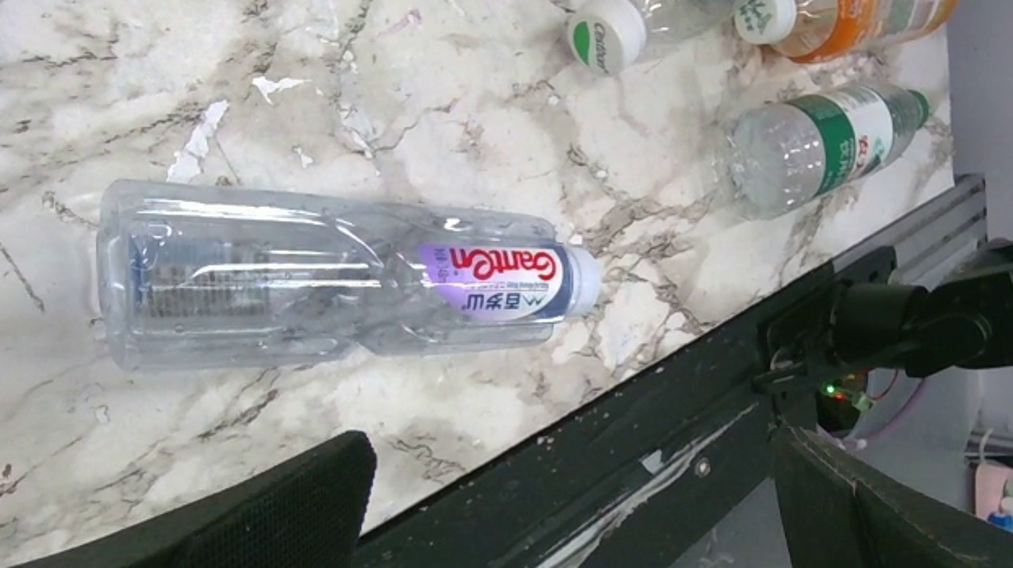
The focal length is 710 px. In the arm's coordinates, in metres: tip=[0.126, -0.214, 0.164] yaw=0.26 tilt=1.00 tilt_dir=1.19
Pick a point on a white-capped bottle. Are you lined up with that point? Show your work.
White-capped bottle: at (256, 277)
Where the gripper would land if lowered straight down: (294, 363)
Gap right in the picture ≈ -0.024 m
Gap up in the picture ≈ 0.033 m
Picture right, in the arm's axes = (cos(yaw), sin(yaw)) = (cos(0.26), sin(0.26)) = (0.966, 0.257)
Picture up, in the arm's axes = (-sin(yaw), cos(yaw)) = (-0.257, 0.966)
Move = gap right * picture right + gap up * picture up = -0.024 * (0.966, 0.257) + 0.033 * (-0.257, 0.966) = (-0.032, 0.026) m
New position = tip + move = (0.126, -0.214) + (-0.032, 0.026) = (0.094, -0.188) m
Distance to move = sqrt((-0.032)^2 + 0.026^2) = 0.041 m
Lined up (within 0.02 m)? 0.041 >= 0.02, so no
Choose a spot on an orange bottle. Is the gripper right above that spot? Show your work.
Orange bottle: at (841, 4)
Where the gripper would land if lowered straight down: (294, 363)
Gap right in the picture ≈ 0.294 m
Gap up in the picture ≈ 0.182 m
Picture right, in the arm's axes = (cos(yaw), sin(yaw)) = (cos(0.26), sin(0.26)) = (0.966, 0.257)
Picture up, in the arm's axes = (-sin(yaw), cos(yaw)) = (-0.257, 0.966)
Move = gap right * picture right + gap up * picture up = 0.294 * (0.966, 0.257) + 0.182 * (-0.257, 0.966) = (0.237, 0.251) m
New position = tip + move = (0.126, -0.214) + (0.237, 0.251) = (0.363, 0.037) m
Distance to move = sqrt(0.237^2 + 0.251^2) = 0.345 m
Lined up (within 0.02 m)? 0.345 >= 0.02, so no
